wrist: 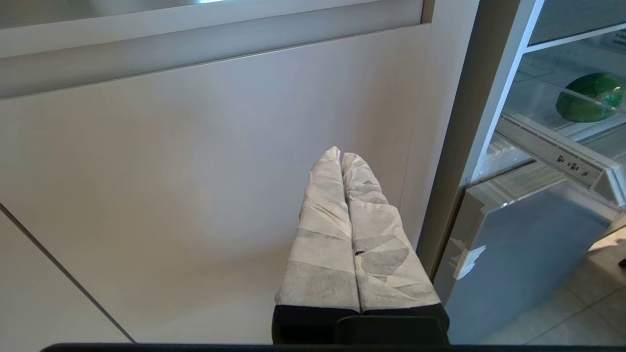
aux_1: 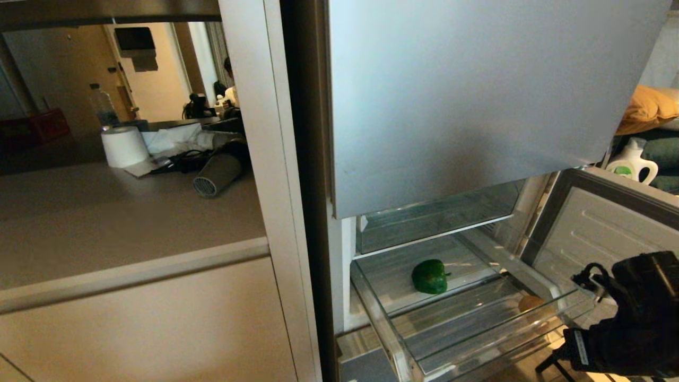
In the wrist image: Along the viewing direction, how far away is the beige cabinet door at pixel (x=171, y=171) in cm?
The distance from the camera to the beige cabinet door at pixel (x=171, y=171) is 34.3 centimetres.
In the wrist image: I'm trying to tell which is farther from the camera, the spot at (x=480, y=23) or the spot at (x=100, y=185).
Comparing the spot at (x=480, y=23) with the spot at (x=100, y=185), the object at greater depth is the spot at (x=480, y=23).
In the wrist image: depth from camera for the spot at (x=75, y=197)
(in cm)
Measured from the camera, the spot at (x=75, y=197) is 31.7 centimetres away.
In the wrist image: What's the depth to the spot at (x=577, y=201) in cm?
The camera is separated from the spot at (x=577, y=201) by 64.1 centimetres.
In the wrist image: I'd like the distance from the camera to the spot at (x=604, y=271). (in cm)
Looking through the camera, the spot at (x=604, y=271) is about 125.2 centimetres away.
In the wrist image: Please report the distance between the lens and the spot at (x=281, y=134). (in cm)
The range from the camera to the spot at (x=281, y=134) is 37.1 centimetres.
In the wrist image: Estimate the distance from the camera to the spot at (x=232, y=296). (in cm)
The spot at (x=232, y=296) has a depth from the camera of 51.1 centimetres.
